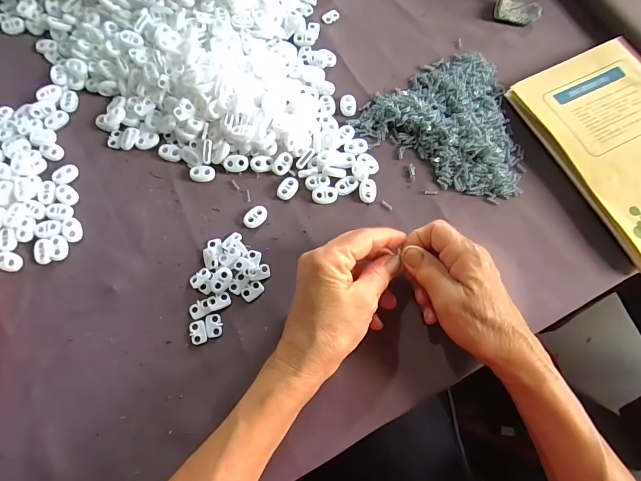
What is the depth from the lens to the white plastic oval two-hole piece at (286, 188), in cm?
35.0
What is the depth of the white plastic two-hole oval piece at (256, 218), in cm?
34.2
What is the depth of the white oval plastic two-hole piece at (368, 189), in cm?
35.1
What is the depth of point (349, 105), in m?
0.372
